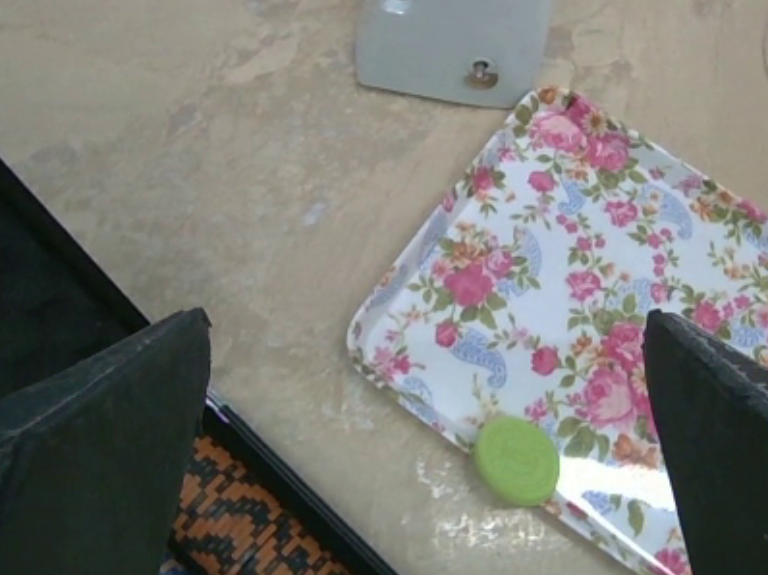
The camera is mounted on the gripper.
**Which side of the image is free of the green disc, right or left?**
left

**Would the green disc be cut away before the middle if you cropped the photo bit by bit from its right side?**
yes

